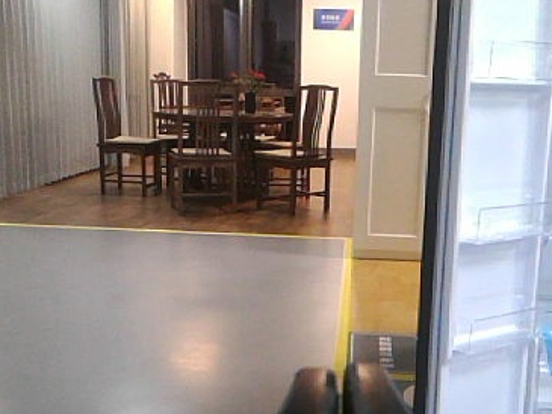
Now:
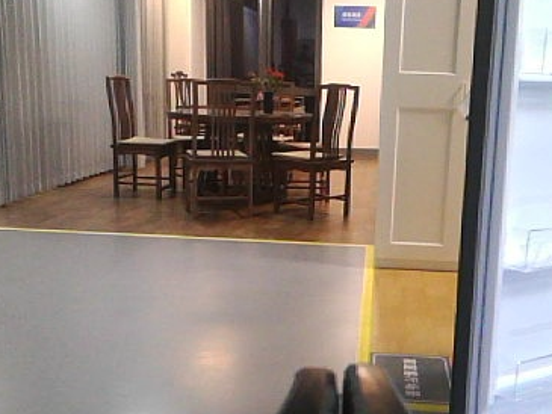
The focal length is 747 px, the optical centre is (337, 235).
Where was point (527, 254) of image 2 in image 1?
[478, 229]
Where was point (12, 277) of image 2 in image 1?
[9, 268]
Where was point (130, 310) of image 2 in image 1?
[124, 297]
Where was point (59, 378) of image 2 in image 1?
[63, 355]
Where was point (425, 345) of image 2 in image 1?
[399, 325]
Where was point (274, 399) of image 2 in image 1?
[261, 371]
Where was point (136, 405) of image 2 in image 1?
[136, 377]
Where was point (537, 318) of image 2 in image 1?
[490, 286]
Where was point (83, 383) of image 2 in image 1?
[85, 359]
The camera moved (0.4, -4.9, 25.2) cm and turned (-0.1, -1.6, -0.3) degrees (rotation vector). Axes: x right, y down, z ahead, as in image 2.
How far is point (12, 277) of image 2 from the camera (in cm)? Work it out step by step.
In image 1: (9, 268)
Lens distortion: small
With the camera's turn undone = (9, 268) rotated by (0.1, 1.6, 0.3) degrees = (33, 265)
Parallax in x = 33 - 12 = 21 px
Pixels from centre = 33 - 337 = -304 px
Depth = (focal length · move right - pixels from centre · move ahead) / parallax = (747 · 0.4 - (-304) · 25.2) / 21 = (298.8 - (-7660.8)) / 21 = 7959.6 / 21 = 379.0 cm
